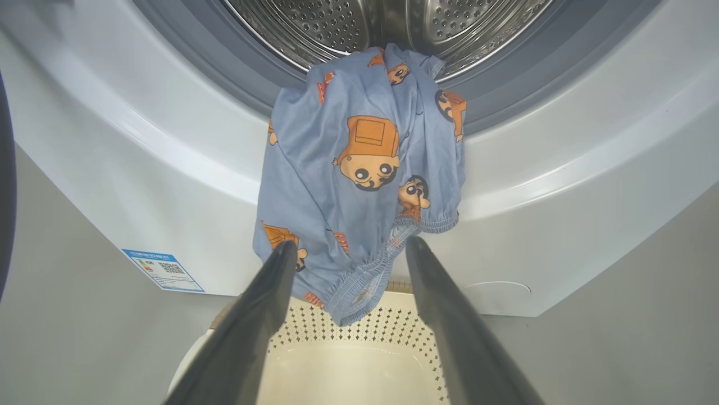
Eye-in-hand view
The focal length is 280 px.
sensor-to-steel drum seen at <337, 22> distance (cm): 43.8
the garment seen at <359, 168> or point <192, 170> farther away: point <192, 170>
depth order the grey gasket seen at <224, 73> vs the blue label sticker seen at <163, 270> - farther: blue label sticker
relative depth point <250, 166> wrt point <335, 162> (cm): 6.0
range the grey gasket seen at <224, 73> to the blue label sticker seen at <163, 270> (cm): 28.8
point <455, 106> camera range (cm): 18.7
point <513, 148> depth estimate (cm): 21.0
